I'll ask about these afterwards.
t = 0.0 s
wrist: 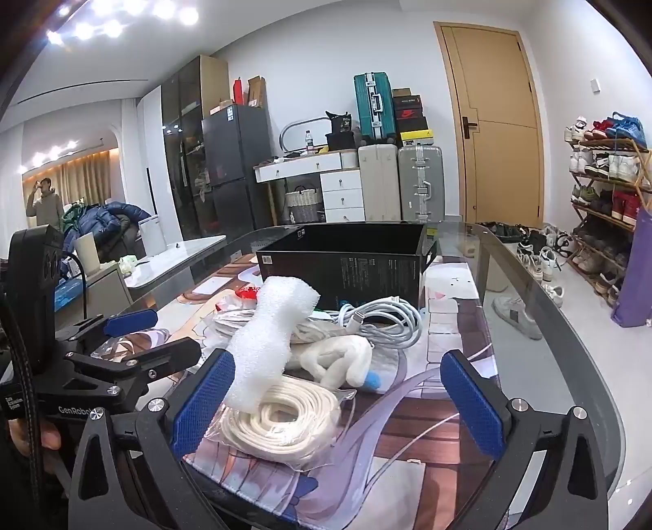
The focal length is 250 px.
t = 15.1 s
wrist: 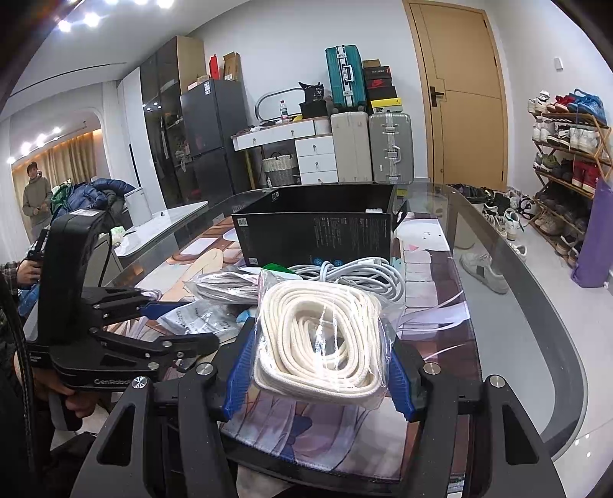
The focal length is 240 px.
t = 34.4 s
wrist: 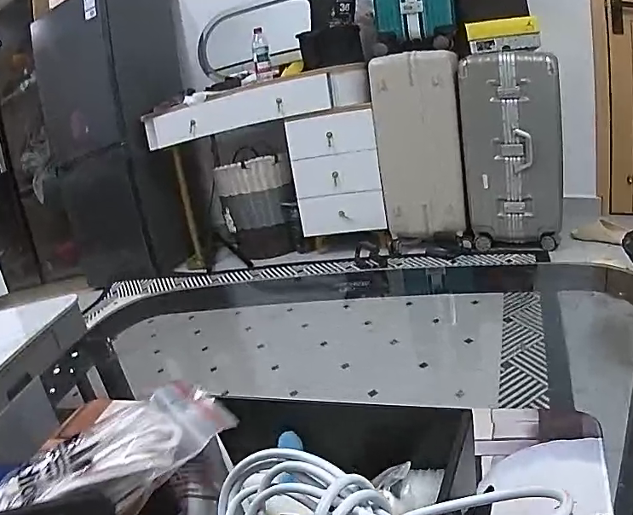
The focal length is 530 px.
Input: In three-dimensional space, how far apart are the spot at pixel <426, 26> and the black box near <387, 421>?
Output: approx. 178.6 cm
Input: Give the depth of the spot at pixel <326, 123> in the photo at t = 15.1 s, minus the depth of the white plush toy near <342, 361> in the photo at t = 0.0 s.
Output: 158.5 cm
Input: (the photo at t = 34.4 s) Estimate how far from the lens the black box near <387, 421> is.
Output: approx. 22.6 cm
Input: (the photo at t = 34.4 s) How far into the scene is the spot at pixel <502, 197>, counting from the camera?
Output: approx. 177.3 cm
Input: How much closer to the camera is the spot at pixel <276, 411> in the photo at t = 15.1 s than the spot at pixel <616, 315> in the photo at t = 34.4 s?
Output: 31.7 cm
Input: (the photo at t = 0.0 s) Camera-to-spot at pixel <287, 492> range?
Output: approx. 10.2 cm
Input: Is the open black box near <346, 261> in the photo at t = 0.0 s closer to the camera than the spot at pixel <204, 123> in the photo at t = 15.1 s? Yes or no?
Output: yes
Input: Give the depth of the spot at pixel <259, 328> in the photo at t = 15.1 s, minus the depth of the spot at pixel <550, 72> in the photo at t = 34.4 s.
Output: -146.4 cm
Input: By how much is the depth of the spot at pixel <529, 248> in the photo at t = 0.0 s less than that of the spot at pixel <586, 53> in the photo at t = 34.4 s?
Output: 62.4 cm
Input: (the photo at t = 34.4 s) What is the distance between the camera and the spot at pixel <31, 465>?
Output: approx. 17.7 cm
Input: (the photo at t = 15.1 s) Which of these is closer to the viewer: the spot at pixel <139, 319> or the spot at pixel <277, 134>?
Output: the spot at pixel <139, 319>
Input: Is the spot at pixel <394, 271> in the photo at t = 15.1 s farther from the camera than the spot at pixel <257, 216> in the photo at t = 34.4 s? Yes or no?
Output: no
